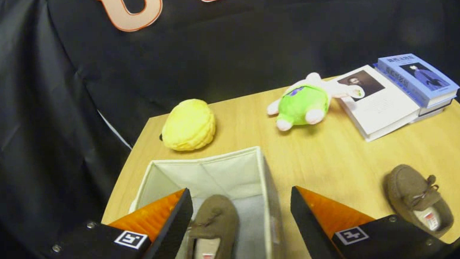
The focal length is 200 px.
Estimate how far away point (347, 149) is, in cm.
39.1
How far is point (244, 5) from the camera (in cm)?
57.4
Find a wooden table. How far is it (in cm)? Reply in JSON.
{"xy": [330, 157], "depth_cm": 39.0}
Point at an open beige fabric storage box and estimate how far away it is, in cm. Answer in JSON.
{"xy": [212, 167], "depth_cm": 29.0}
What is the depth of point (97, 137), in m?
0.79
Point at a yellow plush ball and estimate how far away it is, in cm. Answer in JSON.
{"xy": [189, 125], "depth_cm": 48.8}
